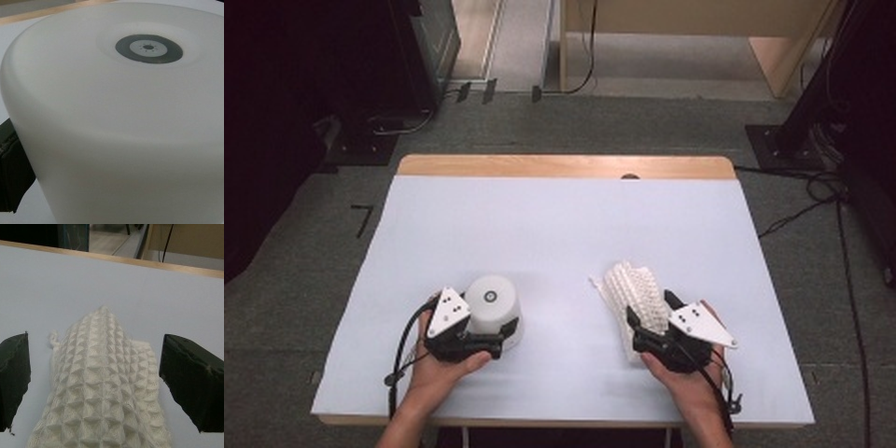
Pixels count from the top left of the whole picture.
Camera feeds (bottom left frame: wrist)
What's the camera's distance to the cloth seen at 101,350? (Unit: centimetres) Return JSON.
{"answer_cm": 14.0}
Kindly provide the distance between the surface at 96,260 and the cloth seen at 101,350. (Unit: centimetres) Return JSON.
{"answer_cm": 32.5}
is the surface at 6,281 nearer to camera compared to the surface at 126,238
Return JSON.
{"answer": true}
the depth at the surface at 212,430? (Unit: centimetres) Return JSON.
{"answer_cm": 7.7}
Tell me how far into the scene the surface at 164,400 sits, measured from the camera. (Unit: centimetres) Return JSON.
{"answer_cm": 18.4}
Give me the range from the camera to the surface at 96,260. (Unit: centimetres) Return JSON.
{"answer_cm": 41.9}
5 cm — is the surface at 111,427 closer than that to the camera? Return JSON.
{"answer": false}
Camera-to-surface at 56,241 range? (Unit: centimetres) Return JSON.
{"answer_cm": 140.1}
